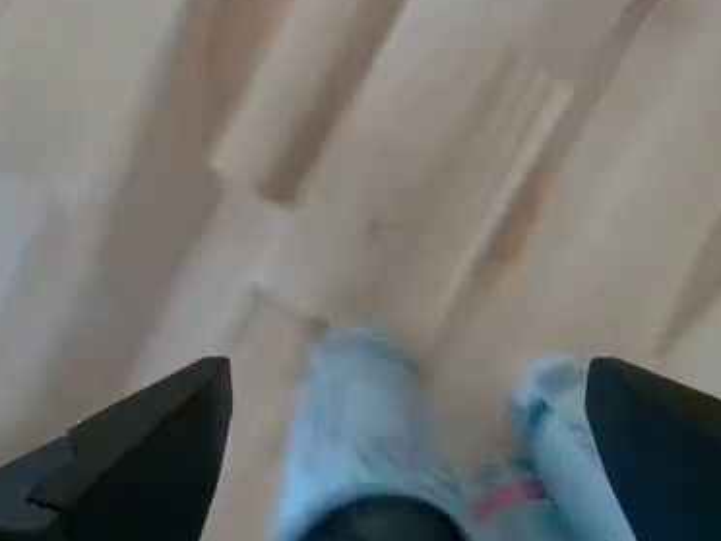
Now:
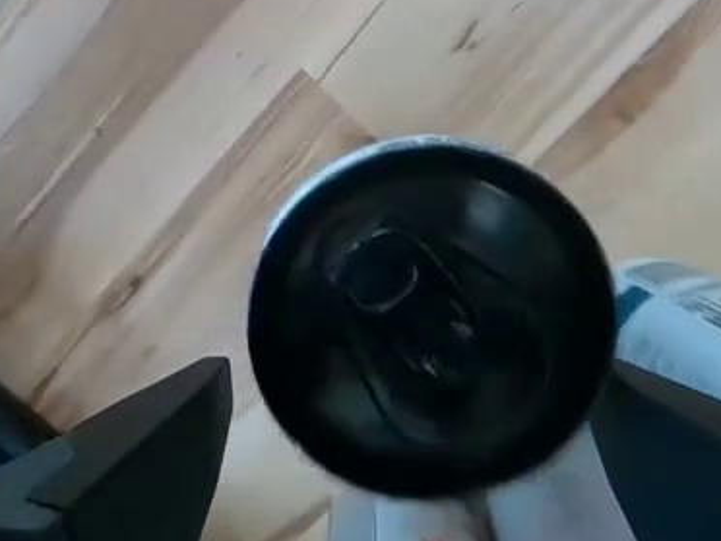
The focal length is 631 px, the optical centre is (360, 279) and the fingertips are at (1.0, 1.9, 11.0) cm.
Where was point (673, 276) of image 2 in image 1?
[562, 388]
